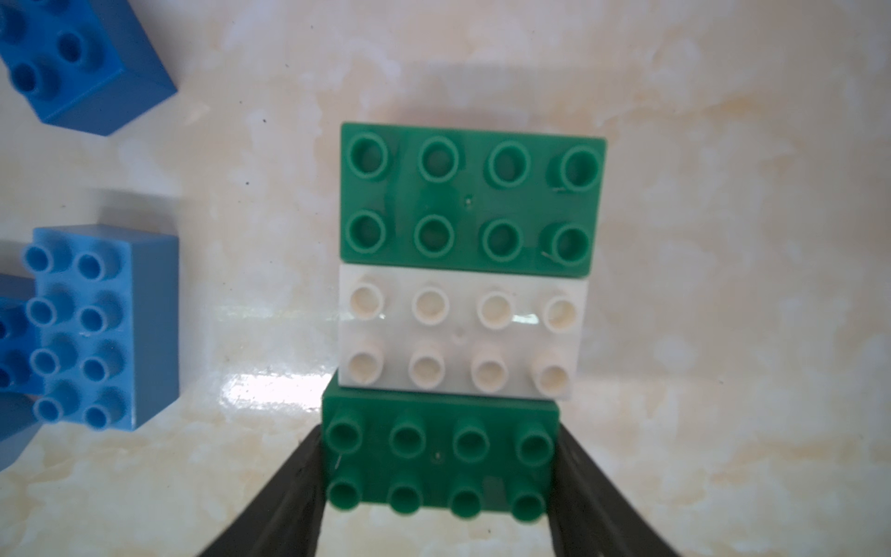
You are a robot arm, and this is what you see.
vertical gripper-frame offset to the green lego brick @ (459,200), in cm? up: 6.9 centimetres
How far must the jaws travel forward to reach the level of the dark blue brick @ (88,72), in cm? 4.1 centimetres
how far do I still have to push forward to be even with the green lego brick @ (459,200)
(in cm) 1.1 centimetres
Up or down in the image to point at the dark blue brick @ (88,72)? up
How far do I shift left or right to line up with the green lego brick @ (459,200), in cm? right: 0.5 centimetres
